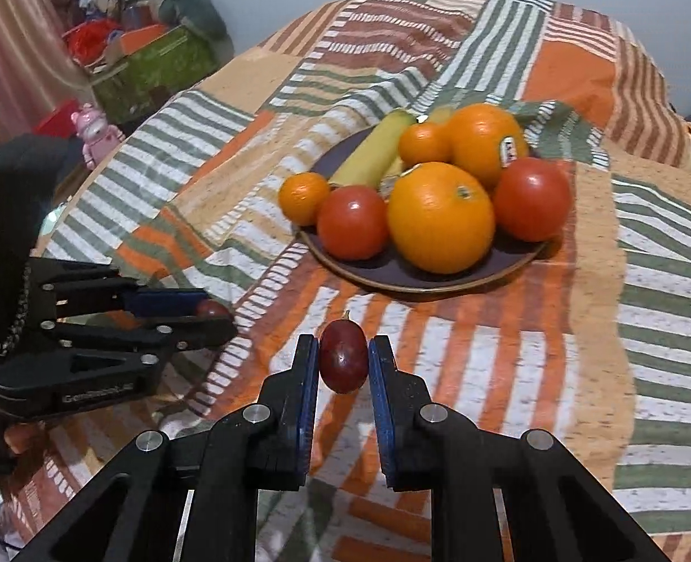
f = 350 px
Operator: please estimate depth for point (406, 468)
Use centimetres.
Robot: 6.7 cm.
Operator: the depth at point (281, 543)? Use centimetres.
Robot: 11.4 cm.
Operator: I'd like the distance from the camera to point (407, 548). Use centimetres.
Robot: 11.0 cm.
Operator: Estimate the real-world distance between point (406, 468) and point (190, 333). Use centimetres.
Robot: 14.1 cm.
